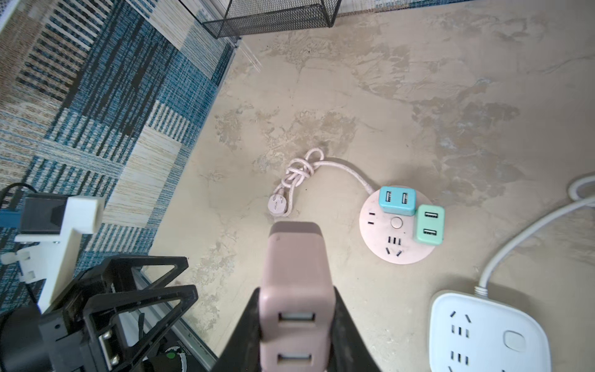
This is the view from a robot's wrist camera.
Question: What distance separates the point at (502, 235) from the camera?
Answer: roughly 25.9 cm

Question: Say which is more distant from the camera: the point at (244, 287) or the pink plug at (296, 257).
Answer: the point at (244, 287)

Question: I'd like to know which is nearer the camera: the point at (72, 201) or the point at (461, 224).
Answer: the point at (72, 201)

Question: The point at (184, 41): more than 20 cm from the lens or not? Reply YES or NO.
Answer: YES

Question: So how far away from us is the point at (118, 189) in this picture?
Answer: roughly 52.9 cm

